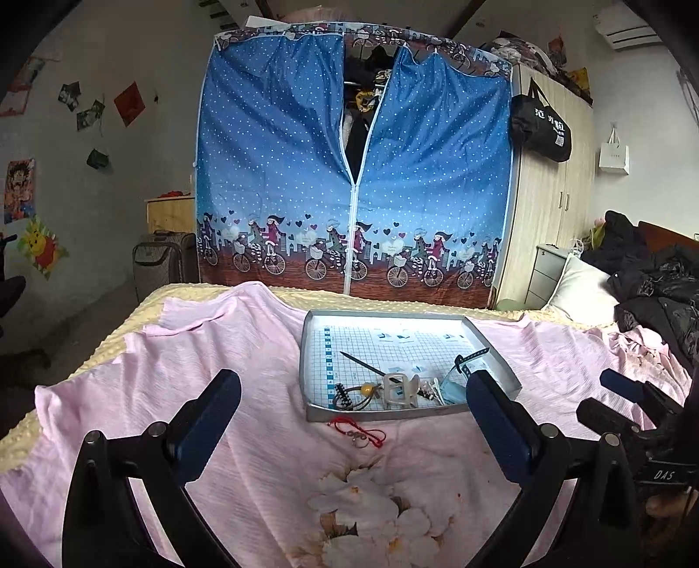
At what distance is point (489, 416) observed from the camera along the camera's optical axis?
0.266 ft

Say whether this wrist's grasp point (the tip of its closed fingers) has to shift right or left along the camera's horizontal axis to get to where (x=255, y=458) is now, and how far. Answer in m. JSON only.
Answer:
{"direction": "left", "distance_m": 0.093}

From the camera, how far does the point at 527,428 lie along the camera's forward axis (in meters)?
0.06

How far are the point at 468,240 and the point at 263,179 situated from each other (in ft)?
3.12

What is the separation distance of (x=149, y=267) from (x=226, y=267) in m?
0.41

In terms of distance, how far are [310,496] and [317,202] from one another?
1051 millimetres

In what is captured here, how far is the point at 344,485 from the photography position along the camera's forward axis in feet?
0.72

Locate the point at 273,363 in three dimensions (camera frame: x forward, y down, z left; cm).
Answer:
(39.2, 10.6, 12.0)

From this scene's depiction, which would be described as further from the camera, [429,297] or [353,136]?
[429,297]

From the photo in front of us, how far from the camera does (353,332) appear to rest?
1.692 ft

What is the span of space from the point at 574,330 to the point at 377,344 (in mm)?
628

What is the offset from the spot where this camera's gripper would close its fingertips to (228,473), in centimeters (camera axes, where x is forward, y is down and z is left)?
(6.5, 13.8, 11.7)

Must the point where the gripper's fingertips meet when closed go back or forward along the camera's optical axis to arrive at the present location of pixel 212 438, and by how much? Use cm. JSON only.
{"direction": "back", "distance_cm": 5.8}

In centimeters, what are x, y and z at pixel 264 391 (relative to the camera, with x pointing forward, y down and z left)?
(32.6, 12.8, 11.5)

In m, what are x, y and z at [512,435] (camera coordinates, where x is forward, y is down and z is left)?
(0.064, 0.044, -0.050)

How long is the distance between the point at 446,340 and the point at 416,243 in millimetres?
691

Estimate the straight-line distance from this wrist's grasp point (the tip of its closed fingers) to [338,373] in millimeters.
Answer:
289

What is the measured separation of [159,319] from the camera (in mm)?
475

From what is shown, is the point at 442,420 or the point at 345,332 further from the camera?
the point at 345,332

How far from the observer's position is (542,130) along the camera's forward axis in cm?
83.1

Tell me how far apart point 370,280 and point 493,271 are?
66.1cm

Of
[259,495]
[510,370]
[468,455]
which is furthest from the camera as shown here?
[510,370]

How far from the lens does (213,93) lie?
878 millimetres

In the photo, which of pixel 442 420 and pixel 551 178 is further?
pixel 551 178

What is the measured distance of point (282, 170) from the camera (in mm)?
1025

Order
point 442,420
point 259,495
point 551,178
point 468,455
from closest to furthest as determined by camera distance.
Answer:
1. point 259,495
2. point 468,455
3. point 442,420
4. point 551,178

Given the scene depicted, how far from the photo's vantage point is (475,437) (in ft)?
0.99
